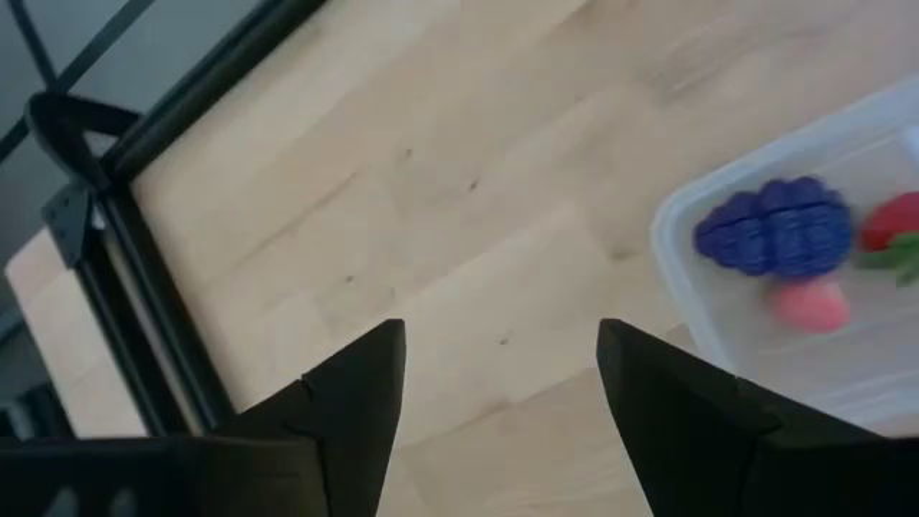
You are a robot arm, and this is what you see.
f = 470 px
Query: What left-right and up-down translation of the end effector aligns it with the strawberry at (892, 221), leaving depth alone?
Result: 189 mm to the right; 0 mm up
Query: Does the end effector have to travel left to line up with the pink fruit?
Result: no
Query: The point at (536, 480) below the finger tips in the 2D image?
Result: yes
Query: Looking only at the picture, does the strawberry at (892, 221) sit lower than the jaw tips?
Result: no
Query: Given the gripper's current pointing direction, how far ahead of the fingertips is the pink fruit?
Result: 103 mm
